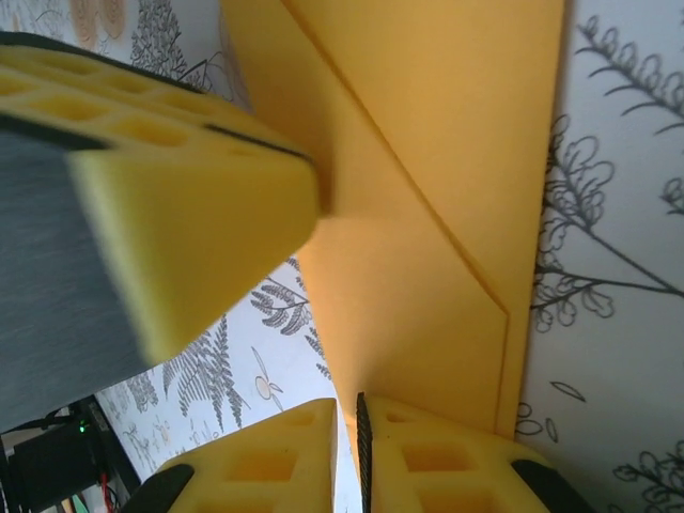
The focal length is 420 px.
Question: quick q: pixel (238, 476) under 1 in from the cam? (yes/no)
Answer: No

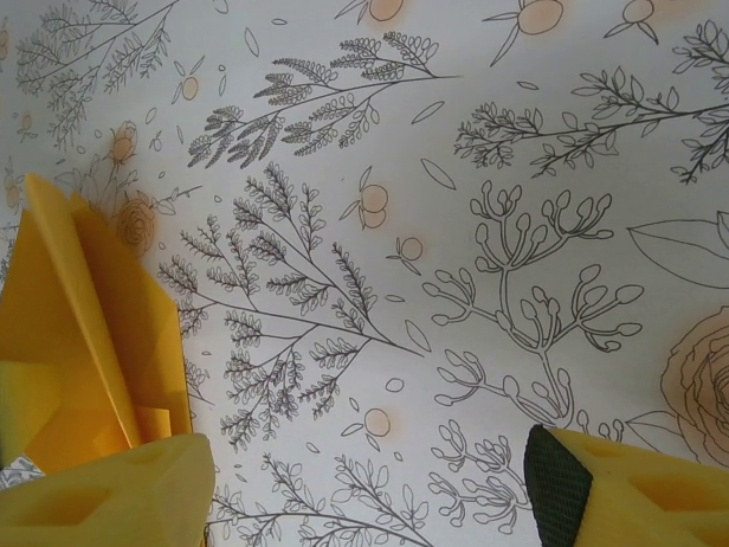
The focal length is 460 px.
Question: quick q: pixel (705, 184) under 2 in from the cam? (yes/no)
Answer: No

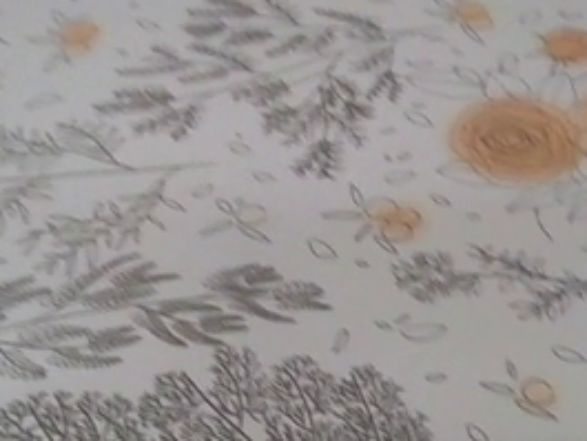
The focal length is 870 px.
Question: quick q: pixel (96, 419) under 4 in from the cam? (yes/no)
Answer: No

